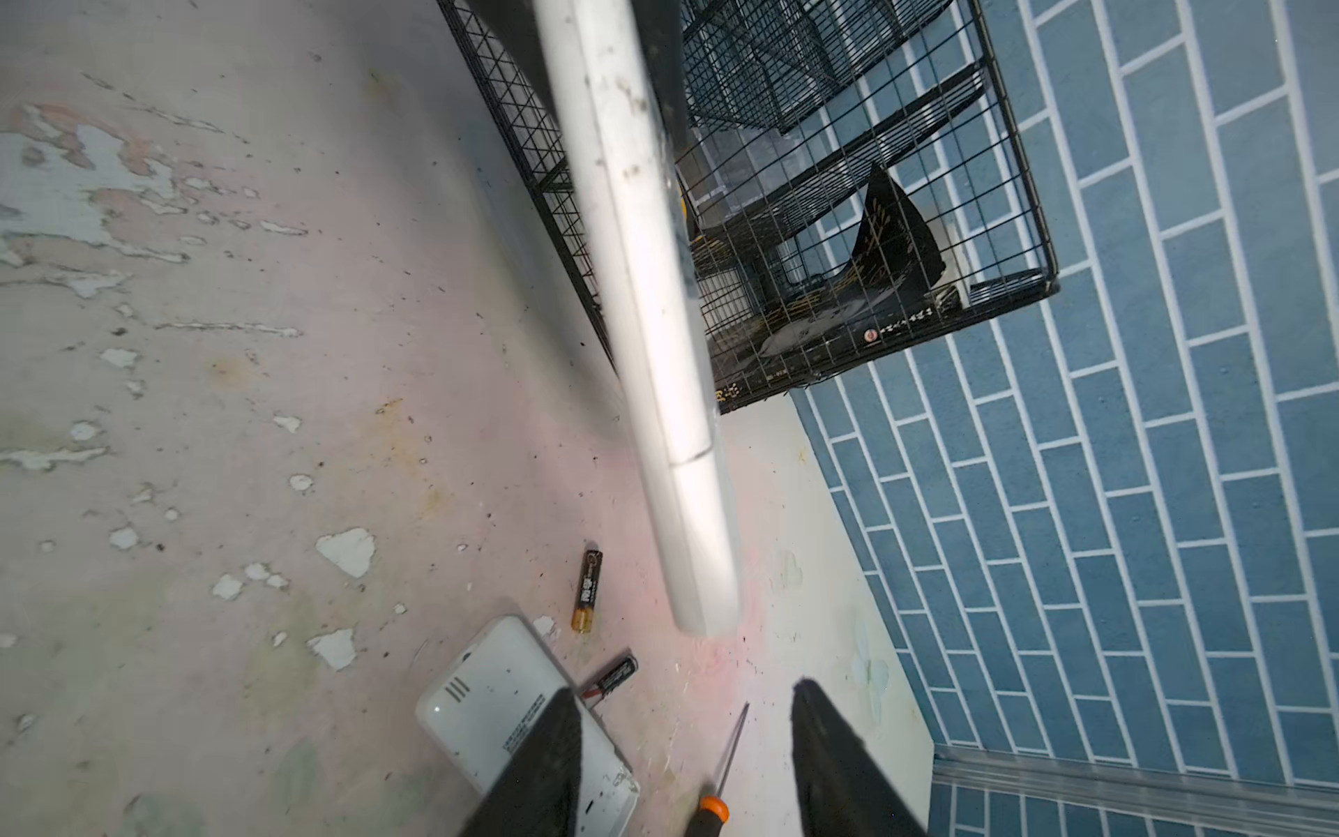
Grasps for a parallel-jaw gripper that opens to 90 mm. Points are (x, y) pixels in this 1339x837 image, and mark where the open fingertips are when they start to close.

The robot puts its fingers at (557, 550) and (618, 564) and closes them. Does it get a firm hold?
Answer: Yes

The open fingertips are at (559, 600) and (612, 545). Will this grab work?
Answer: No

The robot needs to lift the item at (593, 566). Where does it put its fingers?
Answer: [[578, 653], [591, 531]]

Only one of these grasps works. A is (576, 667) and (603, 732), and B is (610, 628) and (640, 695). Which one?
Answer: B

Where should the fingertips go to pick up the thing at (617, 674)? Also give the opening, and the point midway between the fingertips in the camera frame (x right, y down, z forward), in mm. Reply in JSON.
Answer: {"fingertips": [[602, 650], [618, 708]], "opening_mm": 33, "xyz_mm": [-42, 133, 278]}

